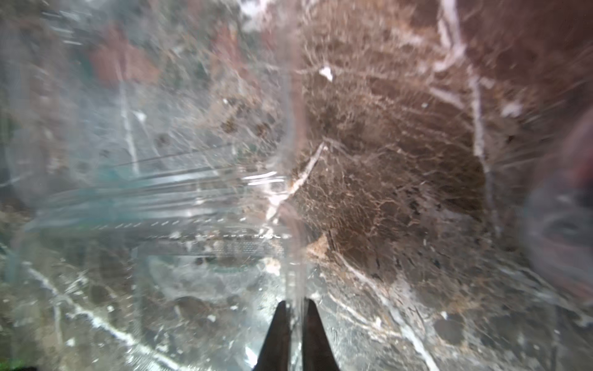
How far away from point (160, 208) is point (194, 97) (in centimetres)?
8.2

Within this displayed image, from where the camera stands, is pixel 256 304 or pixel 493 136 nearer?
pixel 493 136

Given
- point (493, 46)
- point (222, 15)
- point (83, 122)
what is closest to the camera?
point (493, 46)

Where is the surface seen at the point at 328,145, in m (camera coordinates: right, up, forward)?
(0.022, 0.027, 0.131)

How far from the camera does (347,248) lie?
0.427 ft

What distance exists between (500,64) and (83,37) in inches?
11.52

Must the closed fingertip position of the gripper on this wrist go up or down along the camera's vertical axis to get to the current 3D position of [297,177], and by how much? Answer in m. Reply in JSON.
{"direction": "up", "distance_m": 0.059}

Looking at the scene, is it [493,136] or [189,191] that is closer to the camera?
[493,136]

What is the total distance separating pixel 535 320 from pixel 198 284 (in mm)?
204

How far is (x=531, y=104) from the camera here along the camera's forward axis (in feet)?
0.355

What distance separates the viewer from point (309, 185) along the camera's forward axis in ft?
0.440

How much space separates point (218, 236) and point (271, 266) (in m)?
0.043

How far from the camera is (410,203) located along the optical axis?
0.122 m

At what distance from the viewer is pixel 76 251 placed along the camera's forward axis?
0.178 meters

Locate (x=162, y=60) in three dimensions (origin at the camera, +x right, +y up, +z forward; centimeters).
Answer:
(-9.8, 9.0, 15.4)

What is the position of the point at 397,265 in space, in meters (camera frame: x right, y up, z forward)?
(0.062, -0.041, 0.124)

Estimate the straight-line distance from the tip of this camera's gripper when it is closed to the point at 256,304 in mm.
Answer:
60

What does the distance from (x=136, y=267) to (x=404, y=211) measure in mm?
200

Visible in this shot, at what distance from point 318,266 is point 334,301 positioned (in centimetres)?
2.3

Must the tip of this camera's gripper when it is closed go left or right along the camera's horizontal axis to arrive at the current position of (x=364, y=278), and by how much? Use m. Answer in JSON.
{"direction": "right", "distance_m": 0.044}

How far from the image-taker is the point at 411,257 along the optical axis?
4.82 inches

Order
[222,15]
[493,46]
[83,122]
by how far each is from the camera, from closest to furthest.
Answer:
[493,46]
[222,15]
[83,122]

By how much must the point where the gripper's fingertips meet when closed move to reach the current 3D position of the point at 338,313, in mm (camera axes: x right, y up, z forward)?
(28, -22, 37)

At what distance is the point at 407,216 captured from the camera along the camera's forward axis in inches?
4.82

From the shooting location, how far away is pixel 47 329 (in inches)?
7.38

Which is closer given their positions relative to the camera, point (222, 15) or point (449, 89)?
point (449, 89)

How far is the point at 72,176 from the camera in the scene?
177 mm
